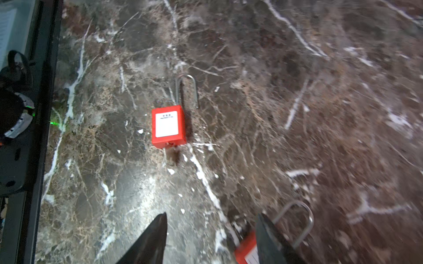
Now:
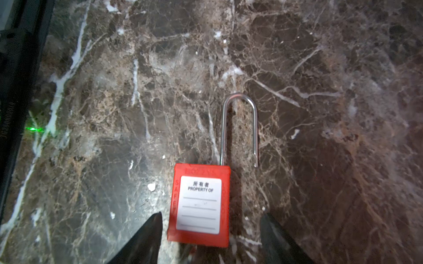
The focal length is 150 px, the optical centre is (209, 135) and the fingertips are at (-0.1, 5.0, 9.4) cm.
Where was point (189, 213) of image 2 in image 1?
[162, 129]
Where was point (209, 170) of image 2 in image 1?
[170, 108]
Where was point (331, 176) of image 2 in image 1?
[236, 105]
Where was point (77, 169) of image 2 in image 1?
[92, 133]
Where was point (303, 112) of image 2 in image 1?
[220, 77]
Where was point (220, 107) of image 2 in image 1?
[175, 83]
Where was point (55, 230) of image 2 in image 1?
[82, 168]
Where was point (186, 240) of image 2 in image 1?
[162, 141]
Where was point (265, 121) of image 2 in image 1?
[200, 86]
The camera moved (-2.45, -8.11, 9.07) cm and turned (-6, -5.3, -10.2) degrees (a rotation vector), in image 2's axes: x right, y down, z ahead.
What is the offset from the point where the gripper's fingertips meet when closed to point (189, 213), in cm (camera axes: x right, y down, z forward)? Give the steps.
Same point in image 1: (162, 129)
Lens distortion: small
Without the rotation = (162, 129) rotated by (6, 5.3, 10.2) degrees = (179, 107)
Parallax in y = 107 - 213 = -106 px
Pixels from centre = 107 - 135 = -28 px
Depth = (focal length × move down - pixels from centre × move ahead) / parallax = (150 × (-8.11) - (-28) × 9.07) / (-106) = (-1216.5 - (-253.96)) / (-106) = -962.54 / (-106) = 9.1 cm
Right of the camera ≈ -1.2 cm
Down from the camera ≈ 4.5 cm
From the fingertips = (right, down, depth) - fingertips = (-1.2, 4.5, 9.1) - (-0.1, 5.0, 9.4) = (-1.1, -0.5, -0.3) cm
If I closed now, would that point be between the fingertips? yes
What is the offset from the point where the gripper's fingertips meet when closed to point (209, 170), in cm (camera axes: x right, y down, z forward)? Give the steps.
Same point in image 1: (170, 108)
Lens distortion: small
Without the rotation = (170, 108) rotated by (6, 5.3, 10.2) degrees = (190, 87)
Parallax in y = 87 - 170 = -83 px
Pixels from centre = 87 - 135 = -48 px
Depth = (focal length × move down - pixels from centre × move ahead) / parallax = (150 × (-8.11) - (-48) × 9.07) / (-83) = (-1216.5 - (-435.36)) / (-83) = -781.14 / (-83) = 9.4 cm
Right of the camera = (x - centre x) × depth / focal length = (209 - 209) × 9.4 / 150 = 0.0 cm
Down from the camera = (y - centre y) × depth / focal length = (170 - 135) × 9.4 / 150 = 2.2 cm
From the fingertips = (right, down, depth) - fingertips = (0.0, 2.2, 9.4) - (-0.1, 5.0, 9.4) = (0.1, -2.8, 0.0) cm
If I closed now, would that point be between the fingertips? no
